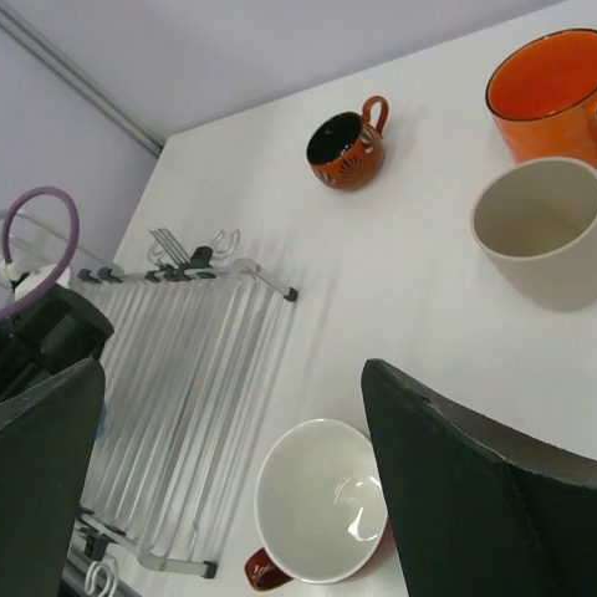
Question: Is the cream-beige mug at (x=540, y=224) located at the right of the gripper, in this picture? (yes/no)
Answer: yes

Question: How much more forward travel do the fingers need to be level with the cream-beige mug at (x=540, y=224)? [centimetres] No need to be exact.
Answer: About 20 cm along the axis.

